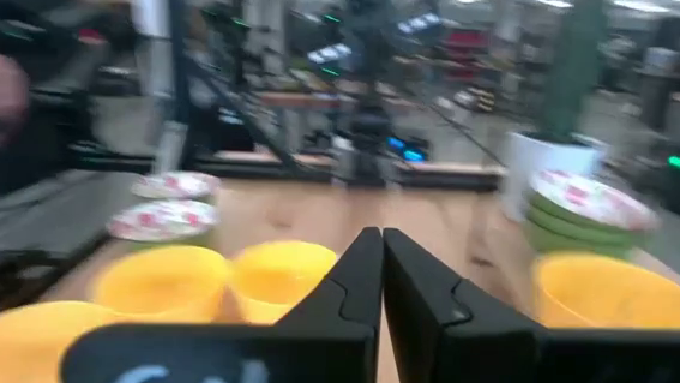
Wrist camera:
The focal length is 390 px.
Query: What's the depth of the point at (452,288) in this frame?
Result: The point at (452,288) appears at a camera distance of 6.9 cm.
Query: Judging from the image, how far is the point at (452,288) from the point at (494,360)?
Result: Between the point at (452,288) and the point at (494,360), the distance is 2.5 cm.
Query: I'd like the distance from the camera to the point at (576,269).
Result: The point at (576,269) has a depth from the camera of 35.2 cm.
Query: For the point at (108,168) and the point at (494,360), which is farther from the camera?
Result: Of the point at (108,168) and the point at (494,360), the one sitting further away is the point at (108,168).
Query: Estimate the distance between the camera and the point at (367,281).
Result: The point at (367,281) has a depth from the camera of 7.2 cm.
